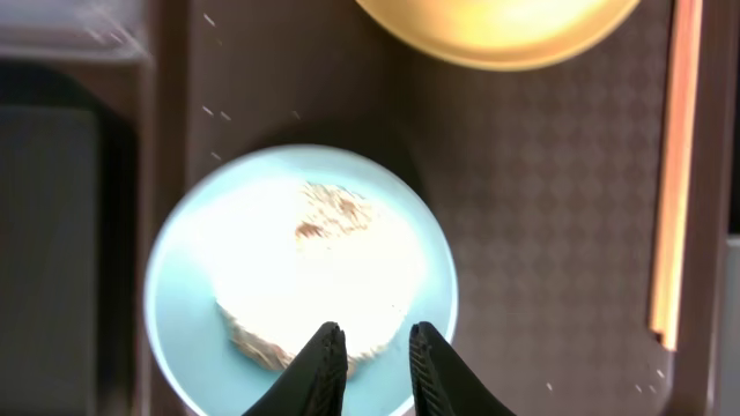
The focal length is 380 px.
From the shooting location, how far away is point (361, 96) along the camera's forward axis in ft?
0.630

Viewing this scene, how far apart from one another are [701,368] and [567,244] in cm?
10.3

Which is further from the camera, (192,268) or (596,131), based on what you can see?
(596,131)

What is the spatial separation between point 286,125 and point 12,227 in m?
0.137

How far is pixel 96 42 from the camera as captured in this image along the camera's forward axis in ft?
0.569

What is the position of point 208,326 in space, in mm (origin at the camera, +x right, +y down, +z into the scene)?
(-75, 53, 170)

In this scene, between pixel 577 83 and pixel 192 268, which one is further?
pixel 577 83

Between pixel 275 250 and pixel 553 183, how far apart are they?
15.1 centimetres

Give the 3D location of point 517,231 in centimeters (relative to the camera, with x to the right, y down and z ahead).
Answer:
(7.8, 1.2, 20.4)

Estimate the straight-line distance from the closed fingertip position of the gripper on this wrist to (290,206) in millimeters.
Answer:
96

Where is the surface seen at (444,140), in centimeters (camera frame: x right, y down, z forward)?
(3.8, -3.6, 19.8)

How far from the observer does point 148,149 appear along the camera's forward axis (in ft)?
0.554

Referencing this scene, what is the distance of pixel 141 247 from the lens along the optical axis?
0.568ft

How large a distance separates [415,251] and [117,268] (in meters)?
0.144

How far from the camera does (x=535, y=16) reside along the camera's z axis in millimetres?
193

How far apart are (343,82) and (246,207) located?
0.259ft

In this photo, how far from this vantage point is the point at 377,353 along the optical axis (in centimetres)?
18.2

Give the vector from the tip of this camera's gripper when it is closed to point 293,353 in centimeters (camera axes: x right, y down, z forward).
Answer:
(-3.7, 3.6, 8.5)

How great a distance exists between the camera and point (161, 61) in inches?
6.84

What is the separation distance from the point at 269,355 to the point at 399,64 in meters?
0.159

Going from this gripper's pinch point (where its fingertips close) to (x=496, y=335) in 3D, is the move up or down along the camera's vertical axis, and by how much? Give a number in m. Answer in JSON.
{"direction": "down", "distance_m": 0.035}

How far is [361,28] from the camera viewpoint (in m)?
0.191

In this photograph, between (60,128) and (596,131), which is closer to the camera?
(60,128)

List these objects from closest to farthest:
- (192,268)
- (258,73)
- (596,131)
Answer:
(192,268) → (258,73) → (596,131)

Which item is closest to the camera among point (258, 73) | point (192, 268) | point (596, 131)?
point (192, 268)

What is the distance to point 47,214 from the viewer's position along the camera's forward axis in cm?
17.7

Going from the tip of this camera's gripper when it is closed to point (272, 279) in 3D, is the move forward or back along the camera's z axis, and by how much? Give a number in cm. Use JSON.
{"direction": "forward", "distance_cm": 8.4}
